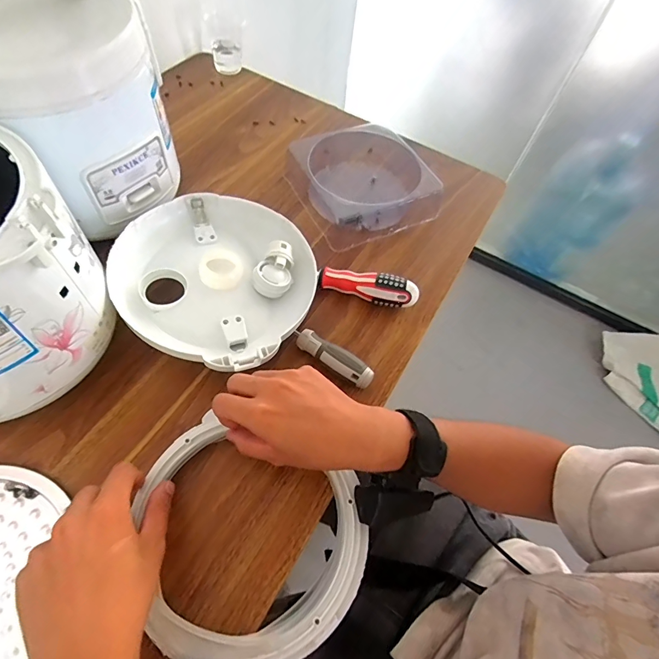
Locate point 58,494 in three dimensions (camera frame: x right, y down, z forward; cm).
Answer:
(-23.1, 14.1, 32.3)

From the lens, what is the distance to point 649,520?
275 millimetres

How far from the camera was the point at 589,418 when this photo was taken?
1373 mm

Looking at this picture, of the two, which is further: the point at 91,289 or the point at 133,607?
the point at 91,289

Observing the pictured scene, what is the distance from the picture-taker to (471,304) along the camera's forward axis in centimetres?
148.6

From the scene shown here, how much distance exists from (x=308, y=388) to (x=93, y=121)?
1.077 feet

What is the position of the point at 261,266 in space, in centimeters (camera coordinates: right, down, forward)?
(-7.4, -6.9, 42.3)

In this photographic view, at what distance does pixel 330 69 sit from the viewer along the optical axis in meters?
1.244

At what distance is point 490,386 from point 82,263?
1452mm

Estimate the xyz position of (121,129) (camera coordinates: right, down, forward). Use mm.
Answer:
(-209, -200, 391)

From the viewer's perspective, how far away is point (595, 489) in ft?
1.036

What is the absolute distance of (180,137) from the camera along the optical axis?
0.612 m

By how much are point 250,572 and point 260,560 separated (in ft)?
0.037

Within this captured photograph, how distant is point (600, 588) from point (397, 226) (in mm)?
433

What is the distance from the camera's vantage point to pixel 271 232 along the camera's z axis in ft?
1.506

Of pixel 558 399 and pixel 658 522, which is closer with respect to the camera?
pixel 658 522

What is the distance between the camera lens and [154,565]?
0.259 m

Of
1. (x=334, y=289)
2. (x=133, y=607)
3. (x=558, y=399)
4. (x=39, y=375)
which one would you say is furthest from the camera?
(x=558, y=399)

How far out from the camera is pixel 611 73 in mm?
1538

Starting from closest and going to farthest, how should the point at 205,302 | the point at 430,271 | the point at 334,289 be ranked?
1. the point at 205,302
2. the point at 334,289
3. the point at 430,271

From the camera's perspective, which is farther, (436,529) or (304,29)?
(304,29)

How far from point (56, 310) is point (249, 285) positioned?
0.181m

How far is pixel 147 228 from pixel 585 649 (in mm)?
517
